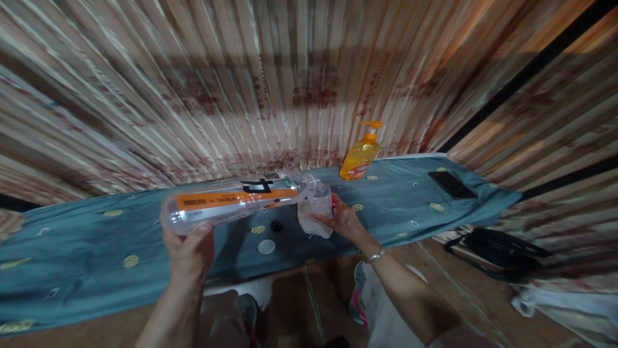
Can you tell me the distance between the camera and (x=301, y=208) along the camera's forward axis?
0.469 m

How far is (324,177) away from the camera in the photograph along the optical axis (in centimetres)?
58.6

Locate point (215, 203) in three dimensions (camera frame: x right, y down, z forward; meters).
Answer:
(-0.120, 0.046, 0.208)

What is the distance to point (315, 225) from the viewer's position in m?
0.422

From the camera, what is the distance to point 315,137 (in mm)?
973

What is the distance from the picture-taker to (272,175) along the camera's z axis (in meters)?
0.255

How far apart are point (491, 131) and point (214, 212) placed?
4.285 feet

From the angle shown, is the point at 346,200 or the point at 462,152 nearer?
the point at 346,200

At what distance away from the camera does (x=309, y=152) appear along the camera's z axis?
106.1 cm

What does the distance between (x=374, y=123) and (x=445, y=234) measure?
94.8 centimetres

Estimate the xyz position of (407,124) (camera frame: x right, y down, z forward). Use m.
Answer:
(0.679, -0.461, 1.013)

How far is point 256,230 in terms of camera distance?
430 millimetres

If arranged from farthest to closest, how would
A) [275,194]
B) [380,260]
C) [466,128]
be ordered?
1. [466,128]
2. [380,260]
3. [275,194]

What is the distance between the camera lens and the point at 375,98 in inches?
33.09

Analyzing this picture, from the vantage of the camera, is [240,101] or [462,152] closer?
[240,101]

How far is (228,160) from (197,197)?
968mm

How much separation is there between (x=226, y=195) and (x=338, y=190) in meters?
0.397

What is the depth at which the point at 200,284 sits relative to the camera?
216 mm

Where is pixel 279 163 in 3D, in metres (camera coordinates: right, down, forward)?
(-0.184, -0.142, 1.152)

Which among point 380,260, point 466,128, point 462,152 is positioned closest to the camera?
point 380,260

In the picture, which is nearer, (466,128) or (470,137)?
(466,128)

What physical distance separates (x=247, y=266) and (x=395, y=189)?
1.784 feet

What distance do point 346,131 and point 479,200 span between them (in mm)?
717
